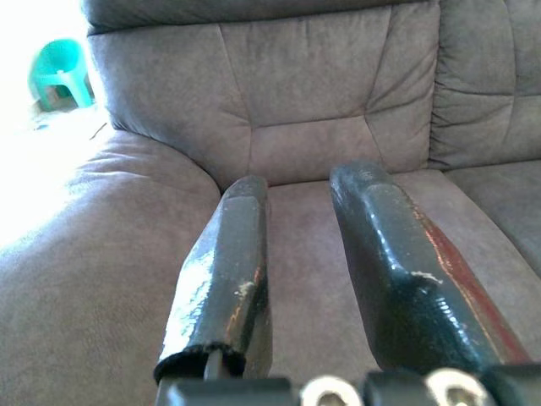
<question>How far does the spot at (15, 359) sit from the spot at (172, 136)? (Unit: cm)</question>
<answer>The spot at (172, 136) and the spot at (15, 359) are 42.7cm apart.</answer>
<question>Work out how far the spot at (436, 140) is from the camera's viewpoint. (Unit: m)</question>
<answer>The camera sees the spot at (436, 140) at a depth of 0.689m.</answer>
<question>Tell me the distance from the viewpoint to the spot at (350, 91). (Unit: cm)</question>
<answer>The spot at (350, 91) appears at a camera distance of 63.1cm.</answer>
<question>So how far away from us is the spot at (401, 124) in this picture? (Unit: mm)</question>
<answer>From where the picture was taken, the spot at (401, 124) is about 663mm away.</answer>
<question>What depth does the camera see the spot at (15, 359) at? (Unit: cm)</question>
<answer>Looking through the camera, the spot at (15, 359) is about 28.8cm away.</answer>
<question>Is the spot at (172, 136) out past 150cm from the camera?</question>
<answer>no</answer>
